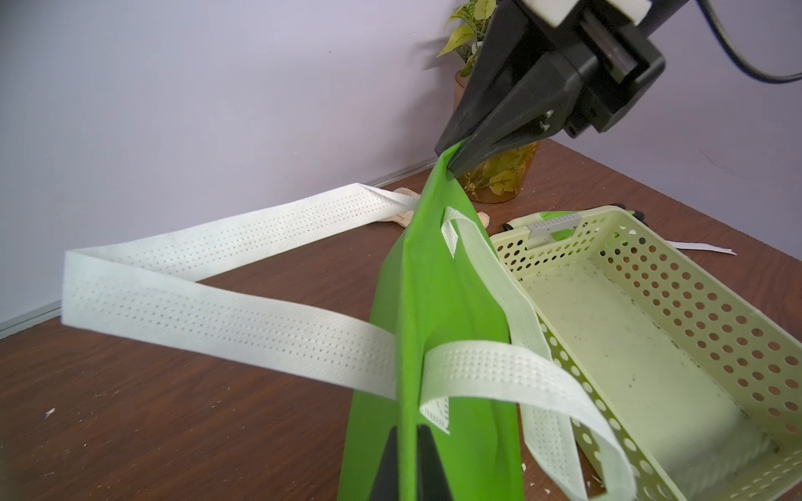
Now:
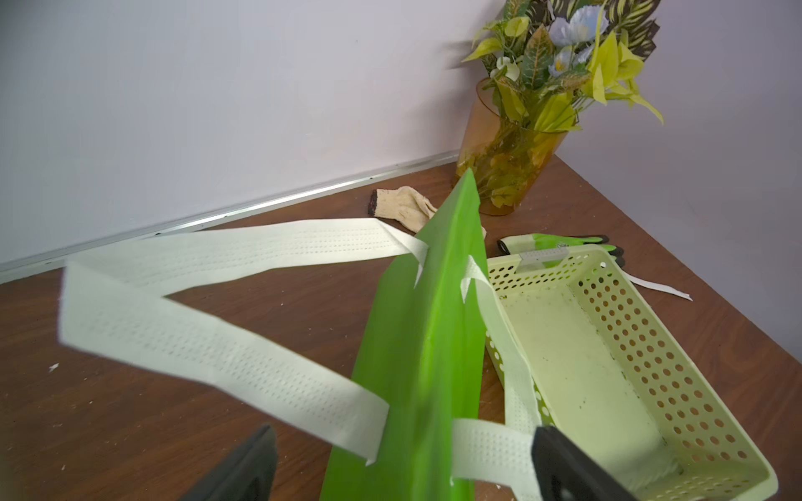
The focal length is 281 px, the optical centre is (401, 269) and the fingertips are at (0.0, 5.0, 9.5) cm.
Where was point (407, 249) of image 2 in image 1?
[397, 202]
